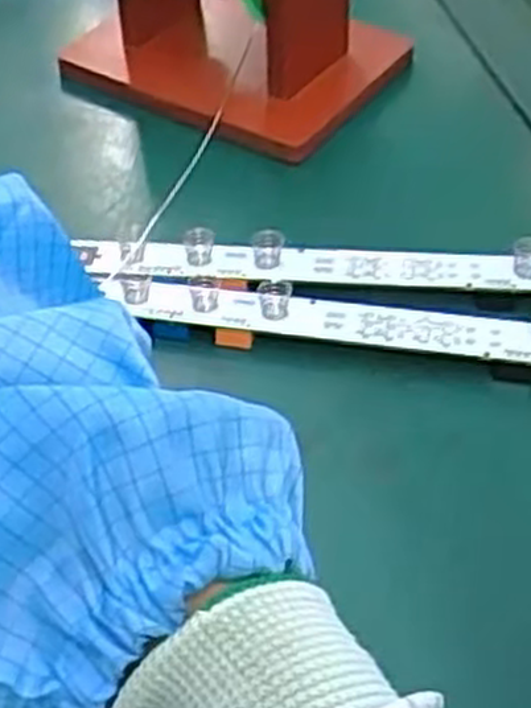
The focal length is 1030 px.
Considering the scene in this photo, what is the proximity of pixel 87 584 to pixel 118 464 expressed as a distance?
0.02 m

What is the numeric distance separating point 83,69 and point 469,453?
26.3 centimetres

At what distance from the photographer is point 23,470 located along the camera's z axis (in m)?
0.19

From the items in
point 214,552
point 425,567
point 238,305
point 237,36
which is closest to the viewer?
point 214,552

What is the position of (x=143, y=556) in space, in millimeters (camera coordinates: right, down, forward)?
(-23, 38, 192)

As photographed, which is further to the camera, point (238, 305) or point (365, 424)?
point (238, 305)

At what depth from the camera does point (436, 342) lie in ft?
1.13

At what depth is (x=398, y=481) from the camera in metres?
0.32

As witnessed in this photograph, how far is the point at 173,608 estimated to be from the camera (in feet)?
0.61

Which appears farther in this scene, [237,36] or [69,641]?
[237,36]

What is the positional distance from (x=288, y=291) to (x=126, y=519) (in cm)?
18.1

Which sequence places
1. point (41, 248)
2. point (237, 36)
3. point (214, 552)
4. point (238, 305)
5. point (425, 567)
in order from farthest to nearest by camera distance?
point (237, 36) > point (238, 305) > point (425, 567) > point (41, 248) > point (214, 552)

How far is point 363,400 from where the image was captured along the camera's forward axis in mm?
332

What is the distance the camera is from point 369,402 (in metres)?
0.33

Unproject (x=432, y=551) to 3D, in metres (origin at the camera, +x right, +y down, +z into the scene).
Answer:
(0.048, 0.057, 0.304)

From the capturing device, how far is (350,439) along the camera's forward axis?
1.061ft

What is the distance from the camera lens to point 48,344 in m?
0.21

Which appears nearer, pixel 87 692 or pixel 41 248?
pixel 87 692

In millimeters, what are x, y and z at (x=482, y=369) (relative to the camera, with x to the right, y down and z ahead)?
(71, 5, 341)

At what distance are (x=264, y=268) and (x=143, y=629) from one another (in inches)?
7.91

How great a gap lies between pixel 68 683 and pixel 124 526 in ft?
0.10

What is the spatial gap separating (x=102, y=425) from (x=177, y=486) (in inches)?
0.72

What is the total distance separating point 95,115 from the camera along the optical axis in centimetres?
45.9
